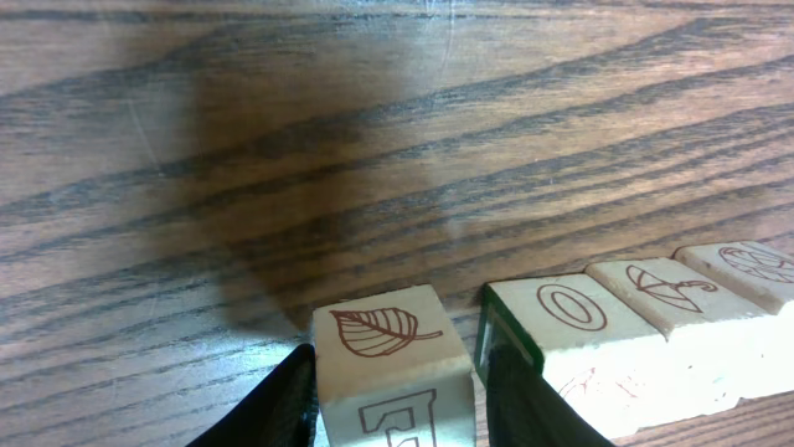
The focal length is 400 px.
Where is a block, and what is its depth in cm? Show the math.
Pixel: (395, 385)
Edges: (316, 373), (470, 364)
Size in pixels = sqrt((470 - 316)^2 + (373 - 364)^2) = 154 px
Actual size ≈ 3.0 cm
Distance from the camera = focal length * actual size / size in pixels = 400 * 3.0 / 154 = 7.8 cm
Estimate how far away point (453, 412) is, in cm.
7.9
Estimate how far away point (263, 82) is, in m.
0.08
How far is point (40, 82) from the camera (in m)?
0.07
